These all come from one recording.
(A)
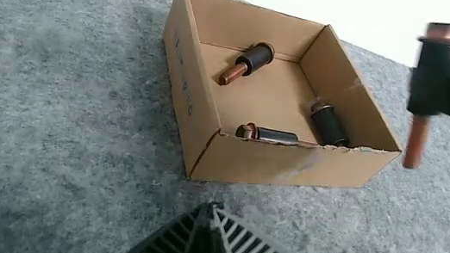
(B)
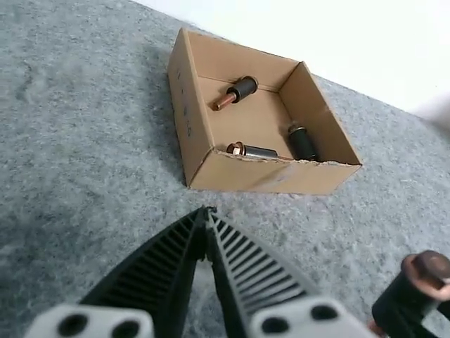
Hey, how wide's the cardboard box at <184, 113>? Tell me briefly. 158 mm
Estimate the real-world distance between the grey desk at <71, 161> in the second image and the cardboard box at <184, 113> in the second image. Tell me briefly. About 95 mm.
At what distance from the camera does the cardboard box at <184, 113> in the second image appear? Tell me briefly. Maybe 266 mm.
